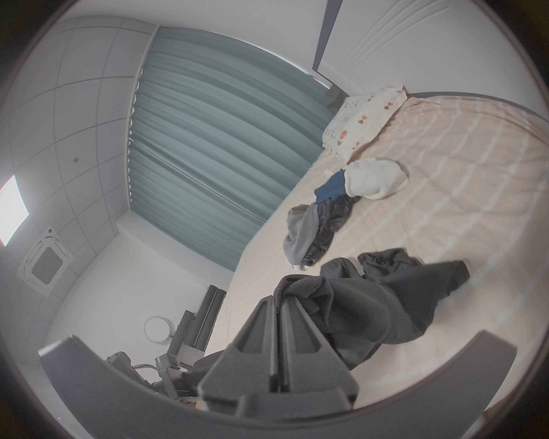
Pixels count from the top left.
Between the surface at <260, 122> and the surface at <387, 209>, the one more in the foreground is the surface at <387, 209>.
The camera is separated from the surface at <144, 290> by 209 cm.
The surface at <405, 271> sits 20 cm from the camera.
For the surface at <301, 155> versus the surface at <195, 230>, closer to the camera is the surface at <301, 155>.
Looking through the camera, the surface at <196, 159> is about 167 cm away.
The Euclidean distance from the surface at <405, 271> to the surface at <144, 290> measures 352 cm.
